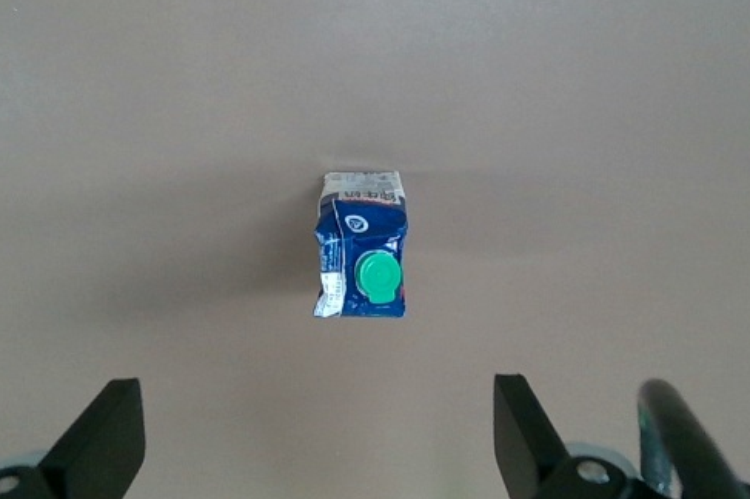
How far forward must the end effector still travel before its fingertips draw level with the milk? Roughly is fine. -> 249 mm
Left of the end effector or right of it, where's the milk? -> right
